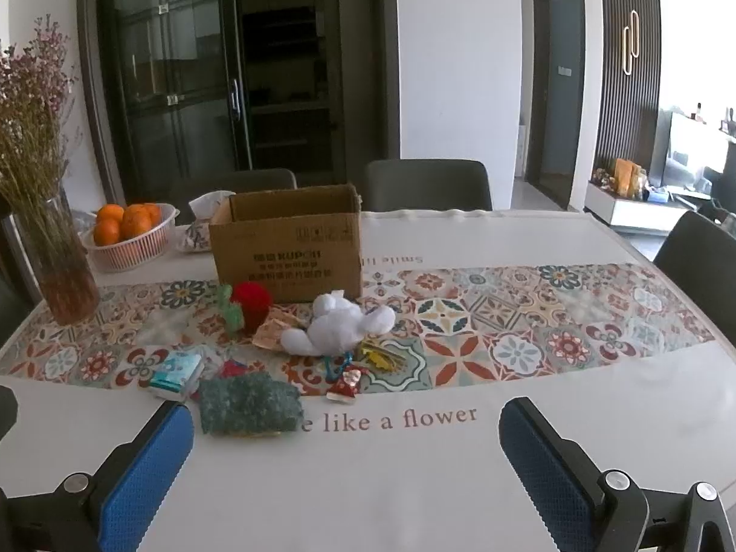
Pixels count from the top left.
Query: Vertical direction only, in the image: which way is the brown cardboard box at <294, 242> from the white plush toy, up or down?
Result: up
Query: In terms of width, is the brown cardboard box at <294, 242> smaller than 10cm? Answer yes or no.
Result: no
